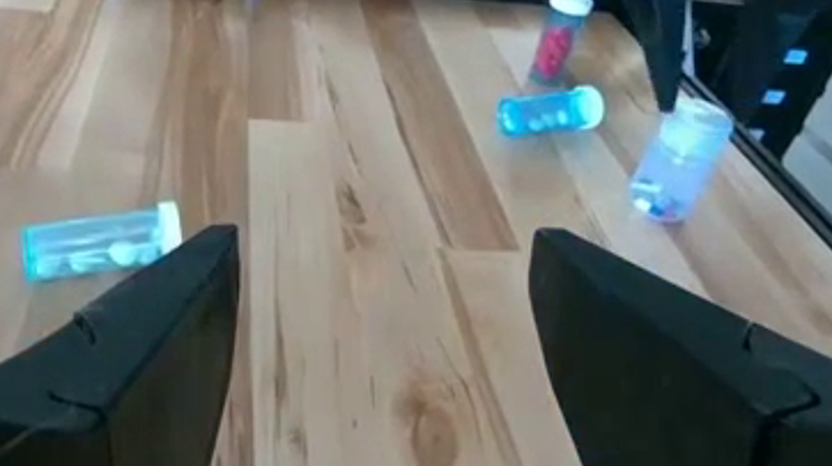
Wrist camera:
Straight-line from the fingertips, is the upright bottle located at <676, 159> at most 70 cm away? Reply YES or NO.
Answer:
YES
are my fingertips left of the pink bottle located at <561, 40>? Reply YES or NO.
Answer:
YES
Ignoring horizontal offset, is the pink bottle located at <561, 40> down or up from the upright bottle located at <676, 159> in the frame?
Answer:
up
